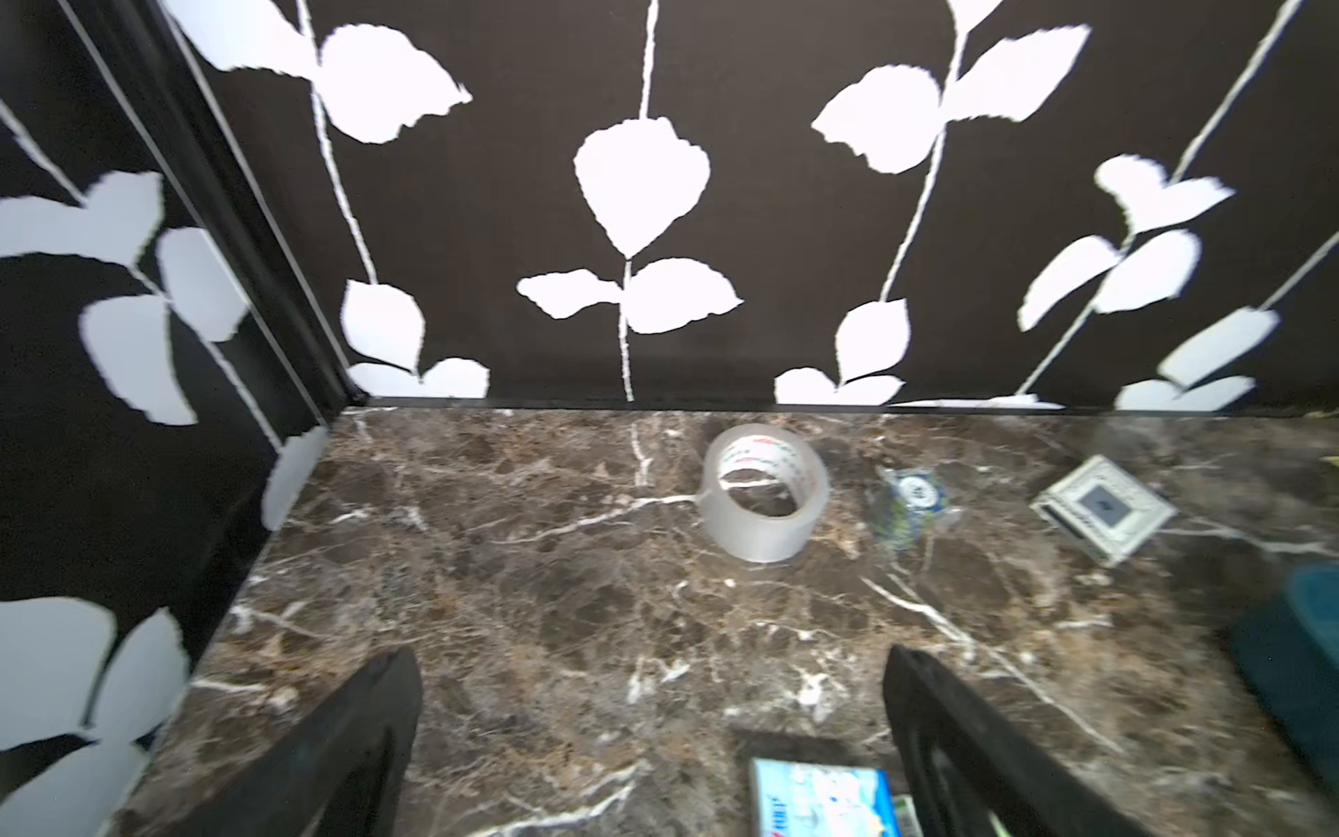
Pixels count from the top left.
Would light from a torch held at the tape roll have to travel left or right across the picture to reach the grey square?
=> right
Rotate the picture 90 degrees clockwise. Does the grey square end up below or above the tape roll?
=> below
